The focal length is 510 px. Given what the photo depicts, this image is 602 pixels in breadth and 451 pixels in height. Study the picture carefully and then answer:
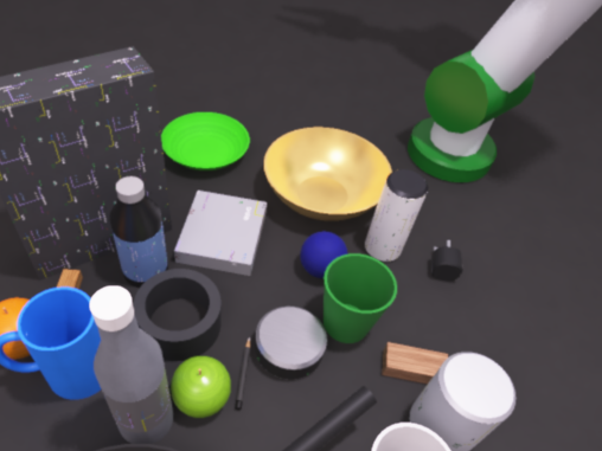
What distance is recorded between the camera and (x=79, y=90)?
503 mm

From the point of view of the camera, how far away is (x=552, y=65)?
117.4 cm

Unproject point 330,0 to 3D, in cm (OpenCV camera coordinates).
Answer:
(6.9, -55.4, 128.2)

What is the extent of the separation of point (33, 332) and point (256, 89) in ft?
2.10

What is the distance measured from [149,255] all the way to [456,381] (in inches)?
14.69

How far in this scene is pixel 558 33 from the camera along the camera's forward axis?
0.67 m

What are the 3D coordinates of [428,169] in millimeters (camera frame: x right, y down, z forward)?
(211, -92, 866)

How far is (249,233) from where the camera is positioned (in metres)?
0.70

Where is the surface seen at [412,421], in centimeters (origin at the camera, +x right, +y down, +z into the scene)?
(12.4, 21.9, 56.3)

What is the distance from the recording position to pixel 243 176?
81.9 cm

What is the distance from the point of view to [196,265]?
686mm

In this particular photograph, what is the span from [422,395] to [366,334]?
11.8 centimetres

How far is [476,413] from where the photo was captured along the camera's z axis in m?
0.48

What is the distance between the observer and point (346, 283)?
2.118ft

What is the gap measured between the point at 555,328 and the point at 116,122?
0.61 metres

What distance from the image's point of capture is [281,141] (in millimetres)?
803
